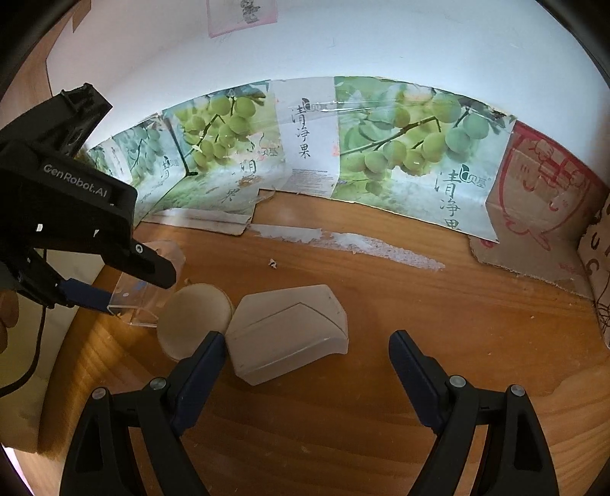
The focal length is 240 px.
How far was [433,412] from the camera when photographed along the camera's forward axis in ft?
0.20

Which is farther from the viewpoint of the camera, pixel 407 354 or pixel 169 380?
pixel 407 354

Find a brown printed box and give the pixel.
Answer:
[549, 198]

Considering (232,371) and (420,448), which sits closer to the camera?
(420,448)

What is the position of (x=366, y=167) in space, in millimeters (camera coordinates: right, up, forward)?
(56, 99, 208)

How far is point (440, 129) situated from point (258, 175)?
19.1cm

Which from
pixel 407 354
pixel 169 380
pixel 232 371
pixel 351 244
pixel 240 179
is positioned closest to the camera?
pixel 169 380

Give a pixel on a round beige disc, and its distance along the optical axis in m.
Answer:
(195, 317), 0.126 m

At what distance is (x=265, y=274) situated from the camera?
0.16m

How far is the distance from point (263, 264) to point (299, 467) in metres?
0.13

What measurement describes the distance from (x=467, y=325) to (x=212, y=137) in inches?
11.88

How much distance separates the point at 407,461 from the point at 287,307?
0.10 metres

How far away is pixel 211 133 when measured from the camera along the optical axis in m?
0.22

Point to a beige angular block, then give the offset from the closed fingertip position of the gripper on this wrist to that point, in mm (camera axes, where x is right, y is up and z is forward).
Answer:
[288, 332], offset (-11, 7, -22)

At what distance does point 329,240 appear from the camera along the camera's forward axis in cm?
17.4

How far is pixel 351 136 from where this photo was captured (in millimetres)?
187

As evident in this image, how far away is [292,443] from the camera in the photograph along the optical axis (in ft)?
0.31

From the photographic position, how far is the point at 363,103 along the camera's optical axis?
0.518 feet

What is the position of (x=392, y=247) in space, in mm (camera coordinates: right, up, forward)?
(61, 16, 165)

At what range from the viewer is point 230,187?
23.5 centimetres
